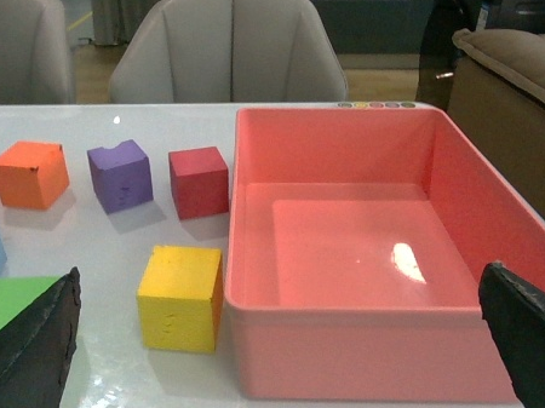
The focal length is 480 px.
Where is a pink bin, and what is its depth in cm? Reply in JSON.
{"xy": [372, 217], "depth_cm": 56.2}
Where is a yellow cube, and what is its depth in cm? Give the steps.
Location: (181, 286)
Opposite edges: (176, 349), (182, 247)
Apparent span = √((182 - 176)² + (349 - 247)²) = 102 px
Physical span ≈ 8.4 cm
Distance from the camera = focal length · physical span / apparent span = 480 · 8.4 / 102 = 39.5 cm
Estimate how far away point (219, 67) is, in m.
1.067
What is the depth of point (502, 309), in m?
0.092
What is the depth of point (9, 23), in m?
1.071
